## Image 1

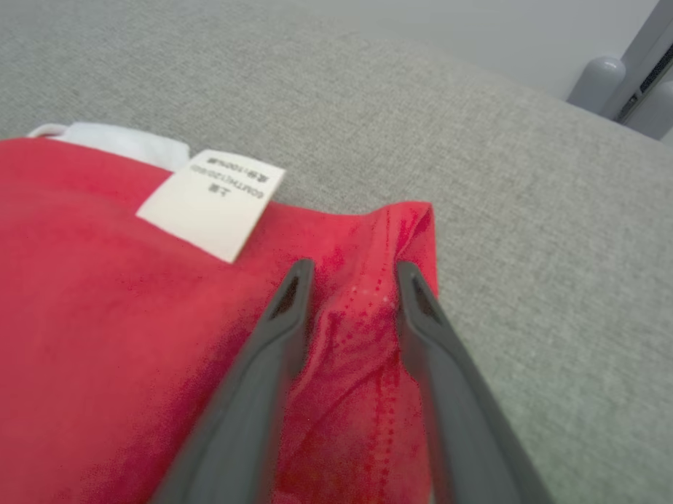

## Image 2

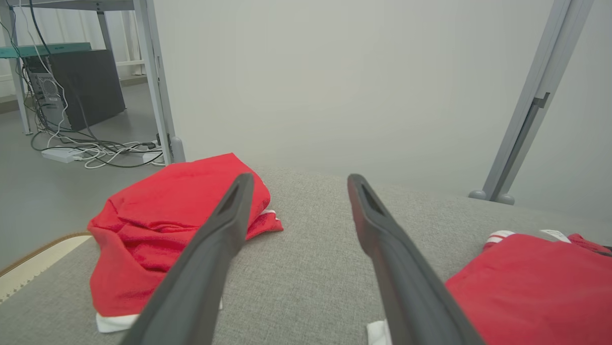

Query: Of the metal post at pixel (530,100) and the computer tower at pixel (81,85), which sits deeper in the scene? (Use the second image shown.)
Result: the computer tower
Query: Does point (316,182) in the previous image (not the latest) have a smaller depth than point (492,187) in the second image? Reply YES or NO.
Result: YES
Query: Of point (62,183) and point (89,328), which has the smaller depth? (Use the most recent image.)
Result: point (89,328)
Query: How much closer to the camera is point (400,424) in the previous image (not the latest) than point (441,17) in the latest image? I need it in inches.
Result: 16.0 inches
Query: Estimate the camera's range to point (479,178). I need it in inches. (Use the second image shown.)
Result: 24.2 inches
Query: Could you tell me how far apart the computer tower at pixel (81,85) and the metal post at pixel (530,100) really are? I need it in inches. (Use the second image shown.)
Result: 80.9 inches
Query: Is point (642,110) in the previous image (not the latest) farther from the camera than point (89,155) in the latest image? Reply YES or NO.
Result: NO
